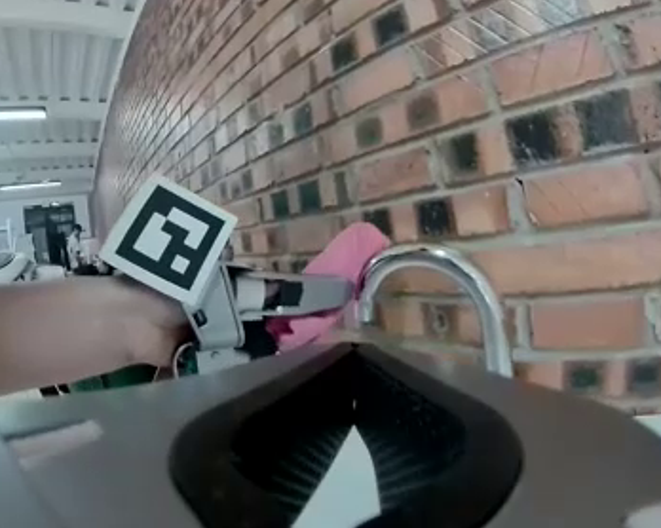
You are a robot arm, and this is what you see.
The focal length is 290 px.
Point column 97, row 297 and point column 339, row 268: which of them is farther from the lens?
point column 339, row 268
How far away does point column 211, row 302 sit from the point where this was shot (mm)?
About 179 mm.
Am I right that point column 187, row 187 is closer to the camera than point column 107, row 346, or not? Answer yes or no.
no
